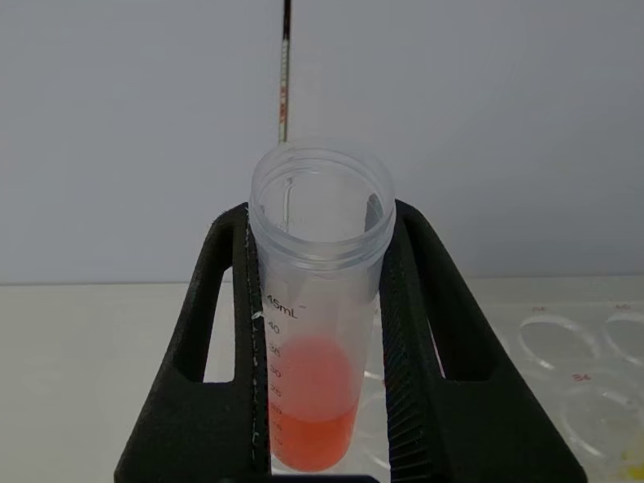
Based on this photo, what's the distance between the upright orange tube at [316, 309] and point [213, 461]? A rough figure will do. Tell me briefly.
My estimate is 50 millimeters.
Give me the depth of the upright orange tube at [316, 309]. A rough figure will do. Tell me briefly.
116 millimeters.
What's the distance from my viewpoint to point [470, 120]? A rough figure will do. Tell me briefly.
289 millimeters, roughly.
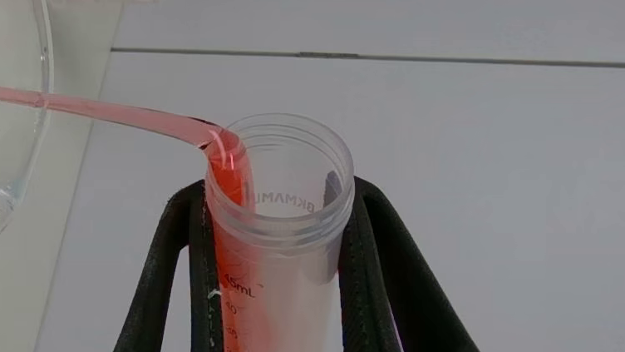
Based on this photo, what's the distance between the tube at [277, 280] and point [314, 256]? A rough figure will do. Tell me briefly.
My estimate is 8 millimeters.
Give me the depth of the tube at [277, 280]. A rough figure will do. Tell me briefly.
99 millimeters.
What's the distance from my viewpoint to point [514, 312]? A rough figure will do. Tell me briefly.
341 millimeters, roughly.
